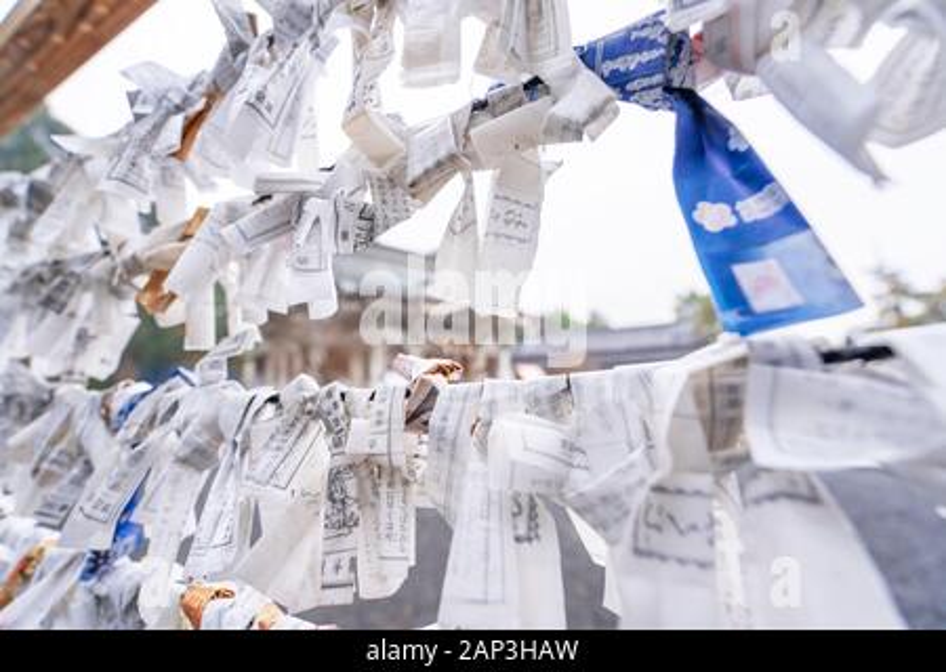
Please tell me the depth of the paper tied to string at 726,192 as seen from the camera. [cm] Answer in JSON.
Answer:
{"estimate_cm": 28.0}
